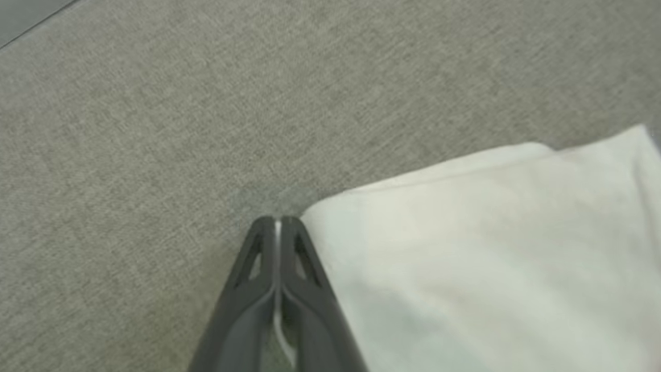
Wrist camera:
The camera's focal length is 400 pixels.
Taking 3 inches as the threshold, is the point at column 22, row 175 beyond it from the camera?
Yes.
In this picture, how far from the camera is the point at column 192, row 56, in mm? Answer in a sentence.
The distance from the camera to the point at column 192, row 56 is 132 millimetres.
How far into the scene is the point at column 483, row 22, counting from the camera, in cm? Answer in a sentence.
Seen from the camera, the point at column 483, row 22 lies at a depth of 14.9 centimetres.
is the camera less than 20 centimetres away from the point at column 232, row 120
Yes.
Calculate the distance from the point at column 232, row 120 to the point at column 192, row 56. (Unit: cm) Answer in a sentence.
The segment joining the point at column 232, row 120 and the point at column 192, row 56 has a length of 2.9 centimetres.
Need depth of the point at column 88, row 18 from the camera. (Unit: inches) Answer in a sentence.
Measured from the camera, the point at column 88, row 18 is 5.3 inches away.
